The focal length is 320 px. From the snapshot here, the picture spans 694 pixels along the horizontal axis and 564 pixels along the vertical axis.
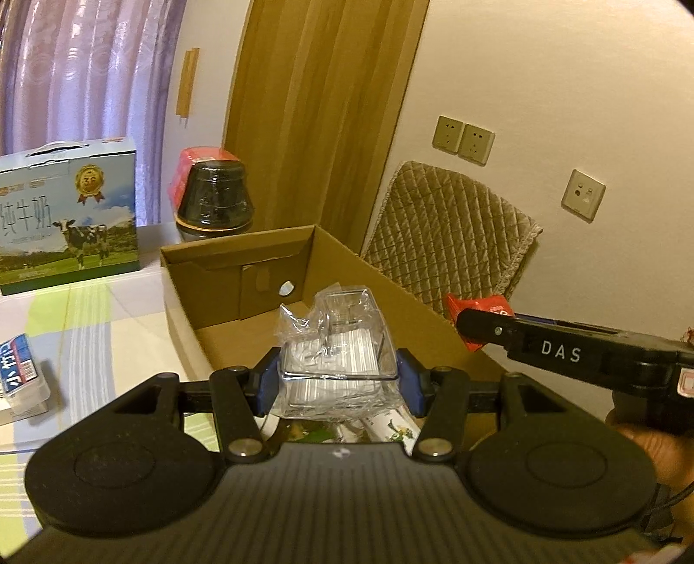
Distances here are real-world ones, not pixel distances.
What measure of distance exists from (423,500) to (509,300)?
0.783 metres

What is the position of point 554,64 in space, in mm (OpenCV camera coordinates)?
(479, -479, 494)

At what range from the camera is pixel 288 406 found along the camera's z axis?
0.394 ft

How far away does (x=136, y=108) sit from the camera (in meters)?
0.983

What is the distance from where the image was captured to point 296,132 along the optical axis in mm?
698

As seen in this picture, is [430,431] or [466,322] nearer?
[430,431]

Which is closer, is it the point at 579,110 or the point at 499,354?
the point at 579,110

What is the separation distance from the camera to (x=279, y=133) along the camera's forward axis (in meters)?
0.672

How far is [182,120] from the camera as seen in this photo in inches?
33.74

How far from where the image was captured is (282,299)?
472mm

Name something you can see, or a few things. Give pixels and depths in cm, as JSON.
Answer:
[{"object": "bench", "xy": [87, 321], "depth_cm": 34.1}, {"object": "open cardboard box", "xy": [217, 313], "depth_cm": 40.2}]

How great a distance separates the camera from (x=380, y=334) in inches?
5.80

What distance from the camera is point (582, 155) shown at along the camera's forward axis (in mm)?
514

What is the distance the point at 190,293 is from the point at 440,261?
1.959ft

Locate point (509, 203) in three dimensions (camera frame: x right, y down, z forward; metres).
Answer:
(0.394, -0.170, 0.675)

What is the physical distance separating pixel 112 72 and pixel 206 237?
109.2 cm

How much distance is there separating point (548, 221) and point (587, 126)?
0.241 m

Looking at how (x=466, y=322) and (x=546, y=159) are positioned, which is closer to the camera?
(x=466, y=322)
